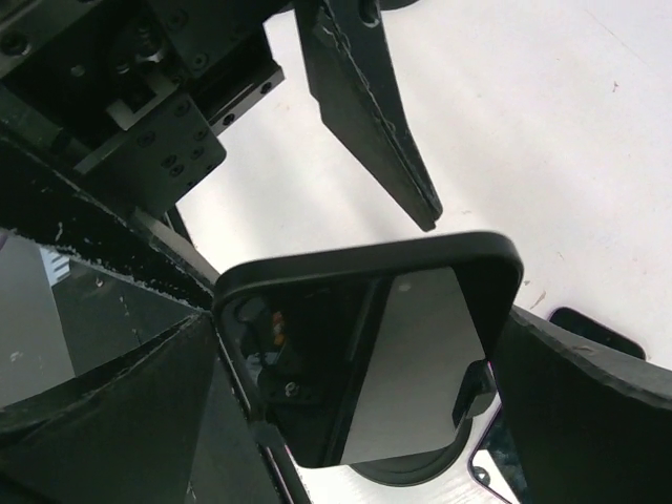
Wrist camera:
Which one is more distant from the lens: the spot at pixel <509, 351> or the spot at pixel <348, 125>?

The spot at pixel <348, 125>

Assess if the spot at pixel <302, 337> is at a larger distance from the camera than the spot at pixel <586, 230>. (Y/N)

N

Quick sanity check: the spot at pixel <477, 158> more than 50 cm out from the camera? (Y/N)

N

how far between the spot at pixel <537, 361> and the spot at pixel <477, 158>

About 33 cm

